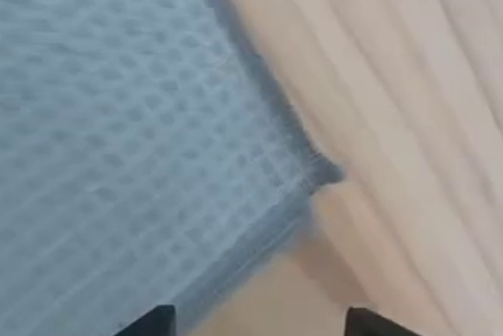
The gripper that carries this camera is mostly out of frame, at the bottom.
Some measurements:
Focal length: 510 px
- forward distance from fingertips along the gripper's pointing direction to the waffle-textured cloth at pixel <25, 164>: 0.042 m.
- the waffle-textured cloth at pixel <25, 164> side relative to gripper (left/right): Left.
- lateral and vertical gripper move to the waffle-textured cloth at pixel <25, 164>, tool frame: Left 0.066 m, up 0.026 m.
